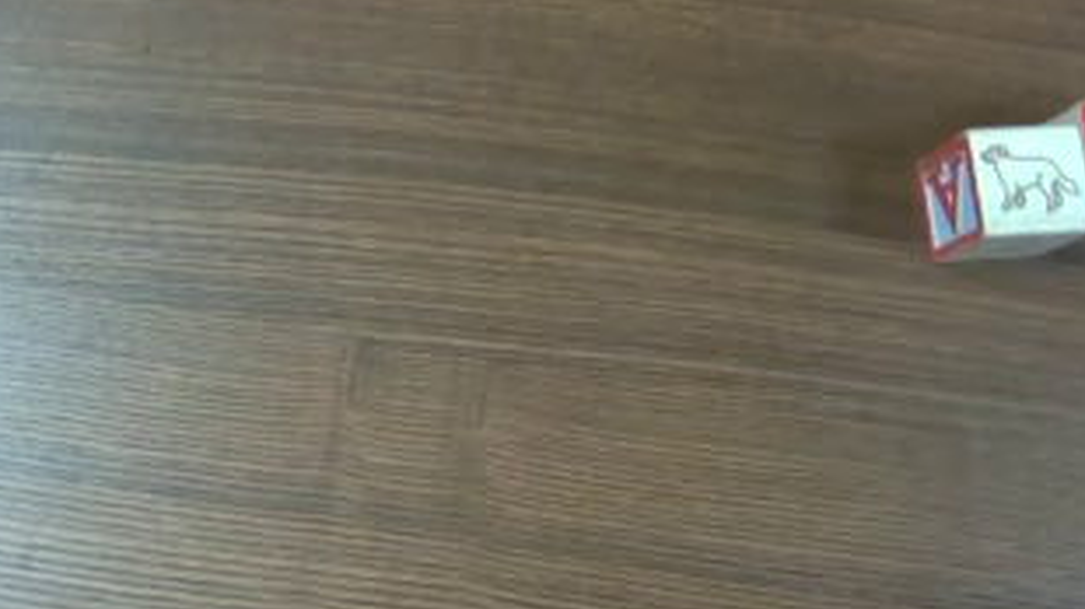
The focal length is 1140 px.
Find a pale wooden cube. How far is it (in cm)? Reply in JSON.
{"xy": [1009, 204], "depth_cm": 28.9}
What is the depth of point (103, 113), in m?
0.326
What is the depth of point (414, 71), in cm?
32.8
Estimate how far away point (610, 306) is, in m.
0.315
